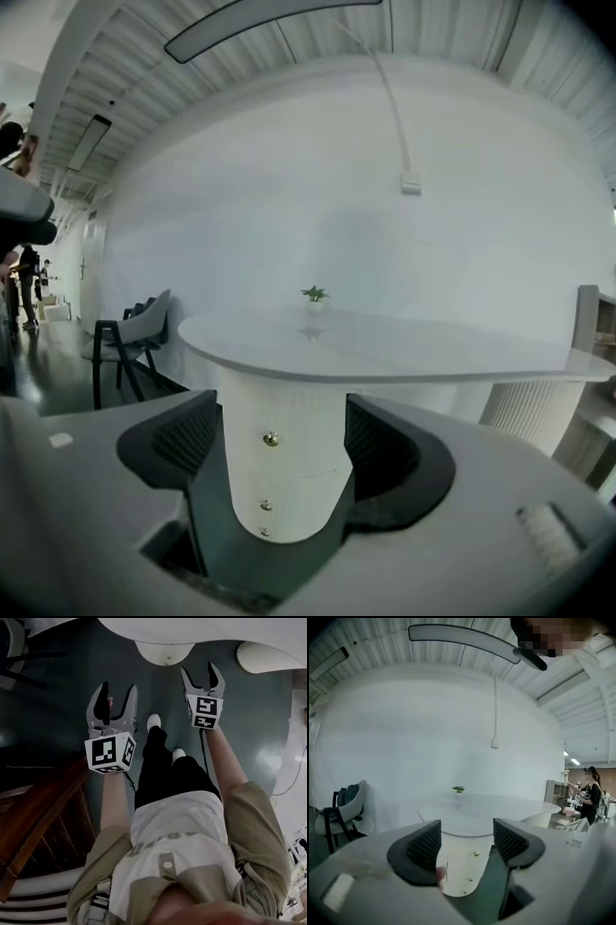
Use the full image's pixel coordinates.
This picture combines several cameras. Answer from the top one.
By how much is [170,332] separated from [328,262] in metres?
1.144

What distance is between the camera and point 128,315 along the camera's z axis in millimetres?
911

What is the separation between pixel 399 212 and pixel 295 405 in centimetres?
80.1

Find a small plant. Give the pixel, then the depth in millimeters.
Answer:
(314, 293), 655 millimeters

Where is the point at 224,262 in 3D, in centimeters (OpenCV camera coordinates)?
(-44.6, -25.2, 89.1)

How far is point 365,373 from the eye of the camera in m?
0.201

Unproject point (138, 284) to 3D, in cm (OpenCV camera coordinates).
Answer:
(-138.6, -19.4, 111.4)

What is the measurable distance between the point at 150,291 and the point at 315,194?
135.3 cm

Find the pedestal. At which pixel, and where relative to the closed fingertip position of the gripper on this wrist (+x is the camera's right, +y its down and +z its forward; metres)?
(289,470), offset (-0.003, 0.260, 0.173)

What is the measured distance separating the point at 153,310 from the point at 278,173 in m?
0.985

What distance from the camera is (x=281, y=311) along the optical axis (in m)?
0.829

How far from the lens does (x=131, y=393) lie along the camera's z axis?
2.852ft

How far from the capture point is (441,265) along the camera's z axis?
662 millimetres

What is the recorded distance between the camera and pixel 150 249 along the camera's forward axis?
1.060 meters

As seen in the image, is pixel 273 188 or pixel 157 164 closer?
pixel 273 188

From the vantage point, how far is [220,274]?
2.962ft

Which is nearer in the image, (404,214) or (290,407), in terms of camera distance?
(290,407)

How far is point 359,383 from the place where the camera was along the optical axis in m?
0.199

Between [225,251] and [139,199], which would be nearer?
[225,251]
